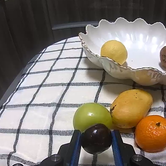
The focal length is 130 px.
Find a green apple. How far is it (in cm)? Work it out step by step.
Position in the image: (92, 116)
Edges: (73, 118), (110, 115)
Size in pixels = sqrt((110 - 73)^2 + (118 - 115)^2) = 37 px
Actual size: about 4.5 cm
Depth = focal length * actual size / size in pixels = 130 * 4.5 / 37 = 15.8 cm
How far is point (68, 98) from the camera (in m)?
0.223
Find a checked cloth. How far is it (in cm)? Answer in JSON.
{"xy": [47, 88], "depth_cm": 24.4}
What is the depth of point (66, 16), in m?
0.718
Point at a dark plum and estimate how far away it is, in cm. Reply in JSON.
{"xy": [96, 141], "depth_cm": 10.6}
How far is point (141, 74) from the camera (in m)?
0.175
